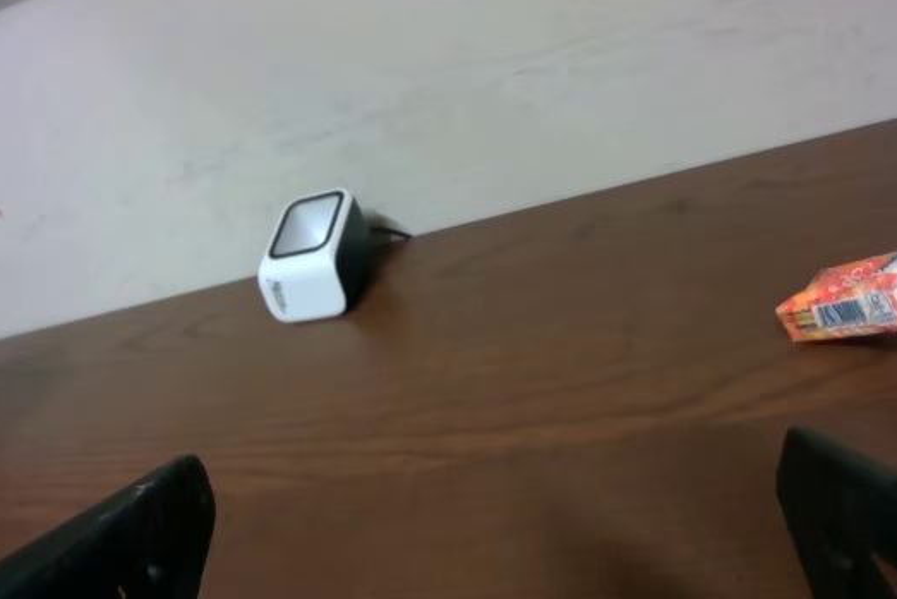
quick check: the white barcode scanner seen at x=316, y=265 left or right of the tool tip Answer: Should be left.
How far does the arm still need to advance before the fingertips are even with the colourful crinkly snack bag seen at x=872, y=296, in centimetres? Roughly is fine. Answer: Something like 18 cm.
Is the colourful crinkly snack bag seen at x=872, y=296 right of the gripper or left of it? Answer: right
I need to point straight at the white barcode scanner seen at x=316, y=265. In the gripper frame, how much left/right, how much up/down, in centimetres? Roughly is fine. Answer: Aligning the claw with the white barcode scanner seen at x=316, y=265 in the gripper's frame takes 15 cm to the left and 12 cm down.
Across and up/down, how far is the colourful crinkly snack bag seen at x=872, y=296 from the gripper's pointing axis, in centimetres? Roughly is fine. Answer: Go 20 cm to the right and 5 cm down.
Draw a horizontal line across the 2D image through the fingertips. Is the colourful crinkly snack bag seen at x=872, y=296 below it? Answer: No.
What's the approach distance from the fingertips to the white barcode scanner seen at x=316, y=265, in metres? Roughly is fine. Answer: About 0.39 m.
